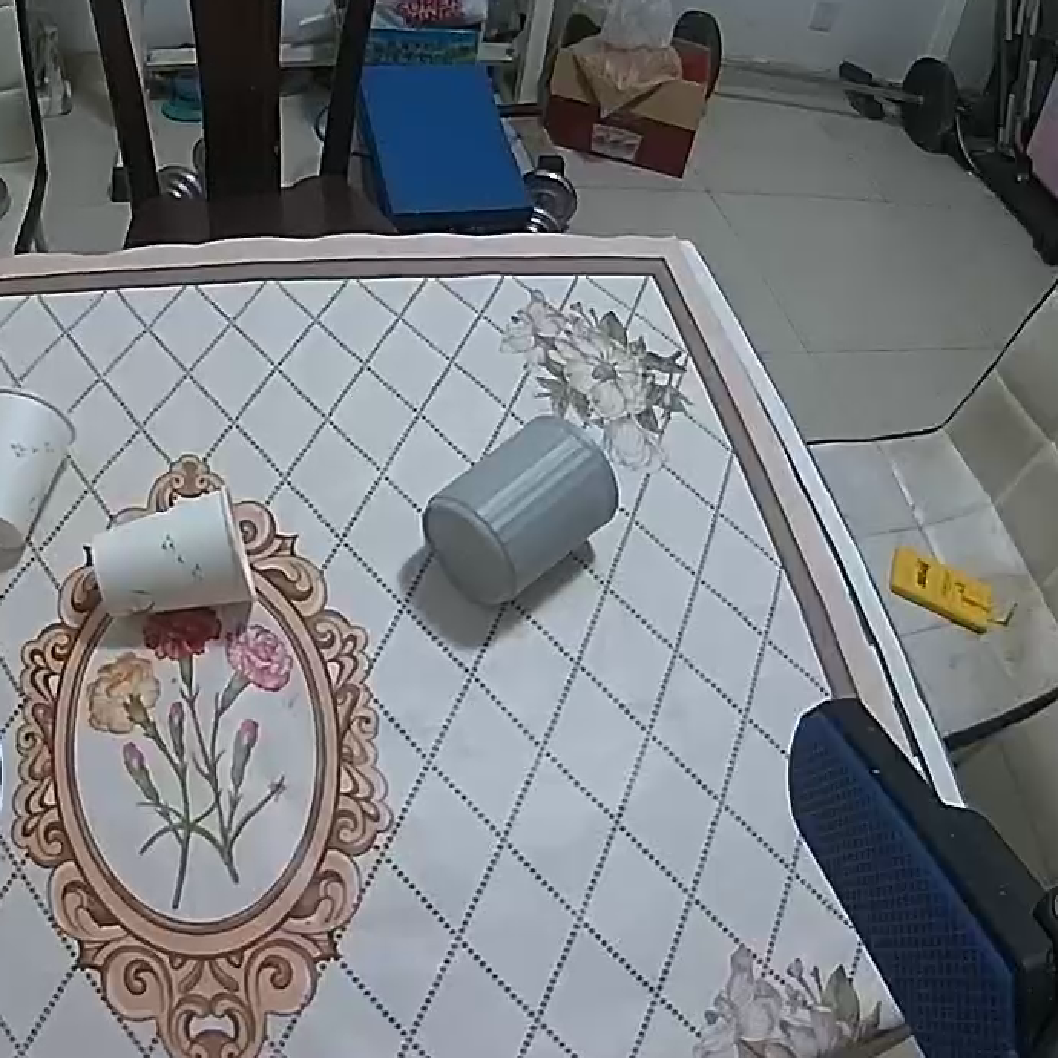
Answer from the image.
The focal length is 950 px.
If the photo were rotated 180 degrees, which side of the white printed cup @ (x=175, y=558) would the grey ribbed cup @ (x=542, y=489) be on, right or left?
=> left
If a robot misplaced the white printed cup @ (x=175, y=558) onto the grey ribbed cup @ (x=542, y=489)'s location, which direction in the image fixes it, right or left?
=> left
